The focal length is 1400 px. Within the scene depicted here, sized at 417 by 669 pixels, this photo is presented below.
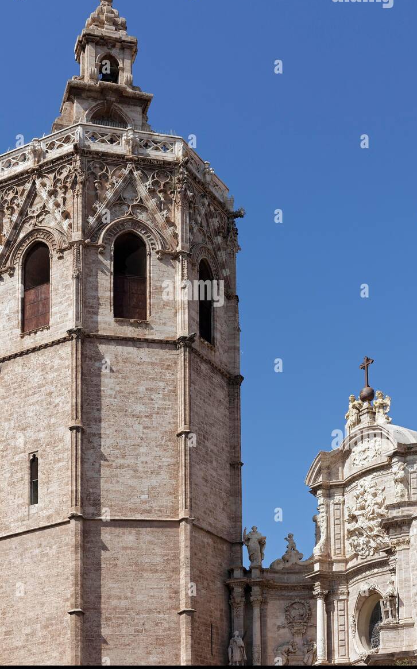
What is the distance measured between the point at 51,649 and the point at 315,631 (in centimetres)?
855

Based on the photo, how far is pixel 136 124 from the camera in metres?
47.0

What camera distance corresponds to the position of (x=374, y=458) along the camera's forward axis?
134ft

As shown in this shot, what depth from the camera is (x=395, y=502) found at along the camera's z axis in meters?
38.6

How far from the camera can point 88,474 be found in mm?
39764

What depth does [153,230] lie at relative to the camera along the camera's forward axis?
1684 inches

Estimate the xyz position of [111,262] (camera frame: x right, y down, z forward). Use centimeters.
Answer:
(-292, -216, 4201)

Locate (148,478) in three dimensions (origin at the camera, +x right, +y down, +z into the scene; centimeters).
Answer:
(-173, 416, 4028)

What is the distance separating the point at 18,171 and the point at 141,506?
11530 millimetres

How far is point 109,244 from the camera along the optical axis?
138 feet

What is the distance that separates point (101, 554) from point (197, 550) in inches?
117

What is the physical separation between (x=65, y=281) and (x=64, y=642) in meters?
10.6

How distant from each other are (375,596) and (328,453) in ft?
15.4

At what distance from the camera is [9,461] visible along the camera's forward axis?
41.5m

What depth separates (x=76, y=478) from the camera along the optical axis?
39.4 m

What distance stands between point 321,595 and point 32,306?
12.3 m

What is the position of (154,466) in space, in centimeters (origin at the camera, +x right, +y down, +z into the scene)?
(-156, 383, 4047)

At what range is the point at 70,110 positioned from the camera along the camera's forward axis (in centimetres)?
4733
